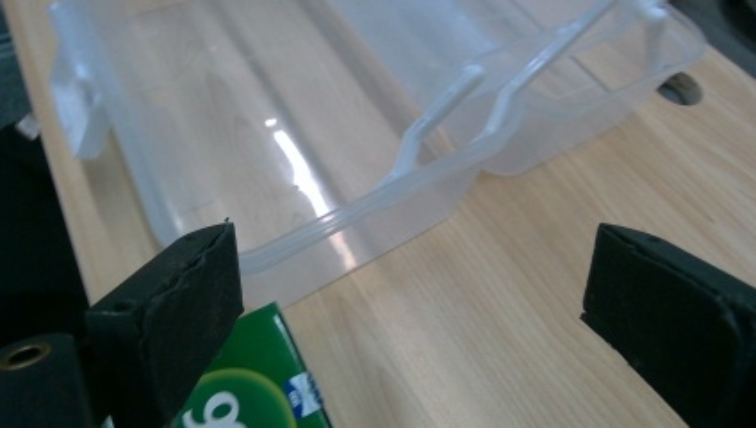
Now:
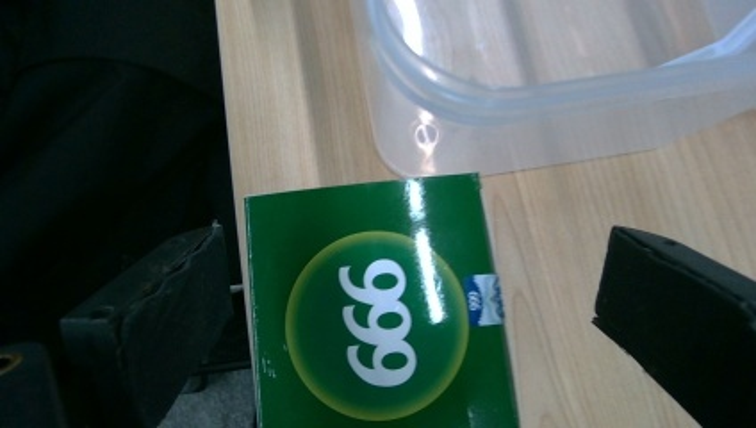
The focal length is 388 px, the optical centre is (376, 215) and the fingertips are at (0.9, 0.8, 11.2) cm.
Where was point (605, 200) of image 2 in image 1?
[424, 270]
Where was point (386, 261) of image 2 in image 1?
[219, 393]
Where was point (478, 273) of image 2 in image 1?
[294, 376]
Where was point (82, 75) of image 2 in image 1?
out of view
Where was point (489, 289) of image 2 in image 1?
[304, 385]
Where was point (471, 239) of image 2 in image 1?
[280, 352]
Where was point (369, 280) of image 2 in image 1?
[209, 414]
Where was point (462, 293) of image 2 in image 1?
[284, 396]
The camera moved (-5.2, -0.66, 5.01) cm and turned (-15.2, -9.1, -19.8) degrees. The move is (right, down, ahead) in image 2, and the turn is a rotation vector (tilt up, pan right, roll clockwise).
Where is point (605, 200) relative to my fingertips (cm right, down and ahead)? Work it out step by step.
In image 1: (424, 270)
Lens distortion: small
Corrected for the turn = (424, 270) rotated by (15.2, 9.1, 19.8) degrees = (482, 193)
Parallax in x = 482 - 605 = -123 px
Pixels from centre = 482 - 376 = 106 px
Depth = (focal length * move right - pixels from centre * move ahead) / parallax = (388 * (-5.2) - 106 * 5.01) / (-123) = (-2017.6 - 531.06) / (-123) = -2548.66 / (-123) = 20.7 cm
Right of the camera = (x - centre x) * depth / focal length = (605 - 376) * 20.7 / 388 = 12.2 cm
Down from the camera = (y - centre y) * depth / focal length = (200 - 215) * 20.7 / 388 = -0.8 cm
Offset = (right, down, depth) - fingertips = (12.2, -0.8, 20.7) - (0.9, 0.8, 11.2) = (11.3, -1.6, 9.5) cm
Would closing now pinch that exact spot? no
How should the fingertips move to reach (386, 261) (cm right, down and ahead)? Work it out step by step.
In image 1: (219, 393)
Lens distortion: small
Corrected for the turn = (219, 393) rotated by (15.2, 9.1, 19.8) degrees = (265, 230)
Parallax in x = 265 - 386 = -121 px
Pixels from centre = 265 - 376 = -111 px
Depth = (focal length * move right - pixels from centre * move ahead) / parallax = (388 * (-5.2) - (-111) * 5.01) / (-121) = (-2017.6 - (-556.11)) / (-121) = -1461.49 / (-121) = 12.1 cm
Right of the camera = (x - centre x) * depth / focal length = (386 - 376) * 12.1 / 388 = 0.3 cm
Down from the camera = (y - centre y) * depth / focal length = (261 - 215) * 12.1 / 388 = 1.4 cm
Offset = (right, down, depth) - fingertips = (0.3, 1.4, 12.1) - (0.9, 0.8, 11.2) = (-0.6, 0.6, 0.9) cm
Would closing now pinch that exact spot? maybe
